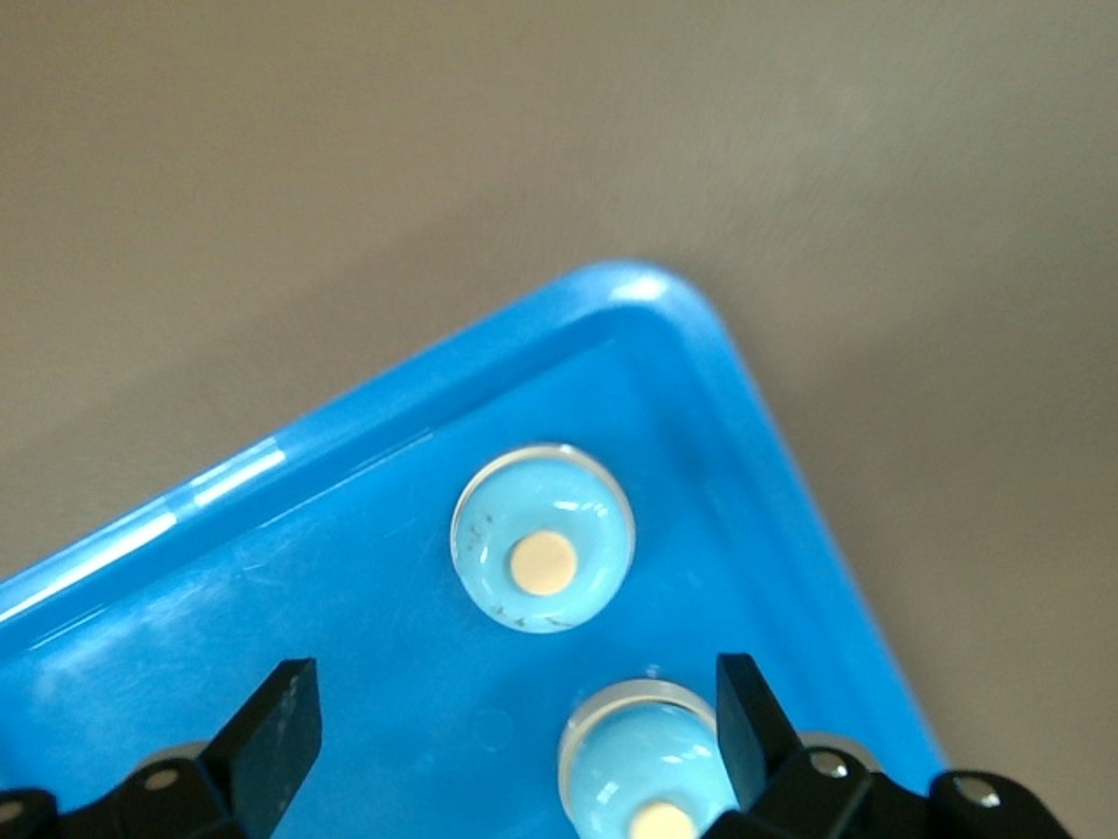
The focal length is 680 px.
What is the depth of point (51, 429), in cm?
24.8
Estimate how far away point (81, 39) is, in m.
0.240
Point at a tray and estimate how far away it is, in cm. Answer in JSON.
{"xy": [261, 579], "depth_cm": 24.8}
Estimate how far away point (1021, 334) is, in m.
0.252
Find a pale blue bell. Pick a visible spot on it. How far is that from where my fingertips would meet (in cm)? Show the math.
Where the fingertips would meet: pixel (518, 668), depth ≈ 16.4 cm
Pale blue bell: pixel (540, 560), depth ≈ 20.9 cm
Ahead = object depth − fingertip depth = 20.9 − 16.4 = 4.5 cm
Right of the fingertips ≈ 0.4 cm
Down from the fingertips ≈ -1.7 cm
Straight-line distance = √(ahead² + right² + down²) = √(4.5² + 0.4² + (-1.7)²) = 4.8 cm
